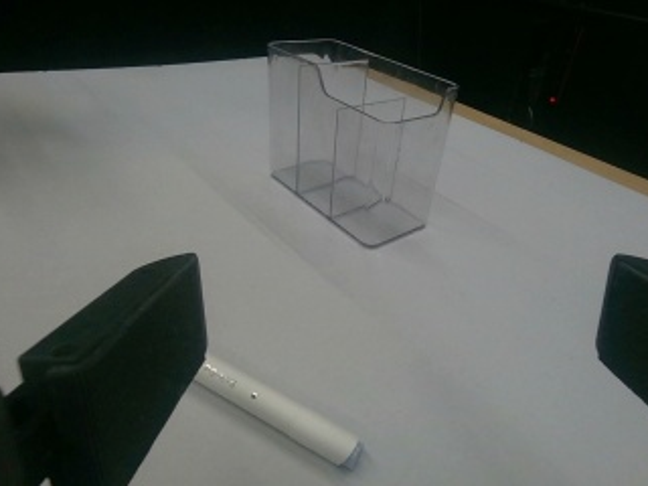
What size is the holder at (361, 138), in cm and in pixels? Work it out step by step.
Real span ≈ 12.3 cm
Edge pixels: (328, 220), (367, 52)
Span in the image = √((367 − 328)² + (220 − 52)²) = 172 px
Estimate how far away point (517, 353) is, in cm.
22.9
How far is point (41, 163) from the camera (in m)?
0.338
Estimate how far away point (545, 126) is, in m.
2.031
